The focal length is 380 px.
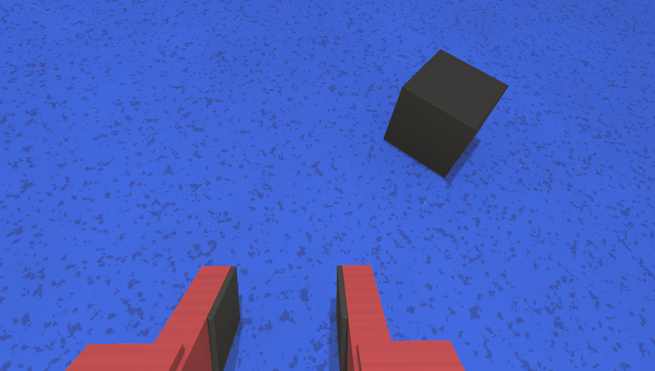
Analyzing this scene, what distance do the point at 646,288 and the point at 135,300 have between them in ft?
0.601

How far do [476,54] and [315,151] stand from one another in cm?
11.7

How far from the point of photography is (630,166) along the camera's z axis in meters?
0.177

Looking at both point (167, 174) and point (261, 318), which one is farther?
point (167, 174)

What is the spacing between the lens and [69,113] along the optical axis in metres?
0.157

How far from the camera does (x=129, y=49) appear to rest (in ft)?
0.598

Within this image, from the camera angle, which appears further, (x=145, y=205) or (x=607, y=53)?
(x=607, y=53)

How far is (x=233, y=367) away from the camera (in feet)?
0.370

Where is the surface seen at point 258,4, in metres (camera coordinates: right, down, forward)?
(-0.039, -0.103, 0.214)

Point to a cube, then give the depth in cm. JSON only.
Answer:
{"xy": [442, 110], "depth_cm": 13.8}

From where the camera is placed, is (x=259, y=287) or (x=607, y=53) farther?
(x=607, y=53)

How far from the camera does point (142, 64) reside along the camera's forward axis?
178 mm

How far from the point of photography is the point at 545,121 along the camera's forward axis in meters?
0.187

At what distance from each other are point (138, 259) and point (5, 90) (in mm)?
104

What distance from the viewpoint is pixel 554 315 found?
133 mm

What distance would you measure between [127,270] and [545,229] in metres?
0.157

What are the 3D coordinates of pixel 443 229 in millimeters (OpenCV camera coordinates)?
(45, 17, 147)

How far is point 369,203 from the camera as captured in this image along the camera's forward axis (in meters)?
0.149
